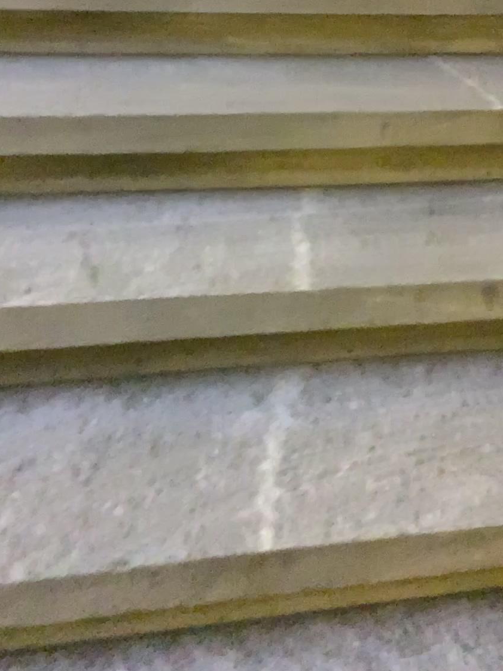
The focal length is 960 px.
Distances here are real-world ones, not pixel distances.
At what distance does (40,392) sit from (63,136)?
0.41 meters

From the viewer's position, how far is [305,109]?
154cm

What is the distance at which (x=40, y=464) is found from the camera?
47.6 inches

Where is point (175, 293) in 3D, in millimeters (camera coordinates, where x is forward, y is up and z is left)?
(1296, 56, 102)

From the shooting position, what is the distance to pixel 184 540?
111cm

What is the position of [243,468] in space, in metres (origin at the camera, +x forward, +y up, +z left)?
(1.22, -0.16, 0.01)

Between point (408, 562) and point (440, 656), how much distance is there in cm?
11

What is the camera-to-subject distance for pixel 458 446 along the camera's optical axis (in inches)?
50.5

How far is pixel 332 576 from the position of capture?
1.18 meters

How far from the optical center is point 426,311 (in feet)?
4.59

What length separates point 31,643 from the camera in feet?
3.82

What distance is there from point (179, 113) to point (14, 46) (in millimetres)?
406

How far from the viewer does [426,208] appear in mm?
1586

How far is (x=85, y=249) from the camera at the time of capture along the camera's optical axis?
1383mm

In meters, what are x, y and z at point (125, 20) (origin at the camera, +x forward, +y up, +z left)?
(1.80, 0.61, 0.24)

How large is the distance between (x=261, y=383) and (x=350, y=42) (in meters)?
0.82
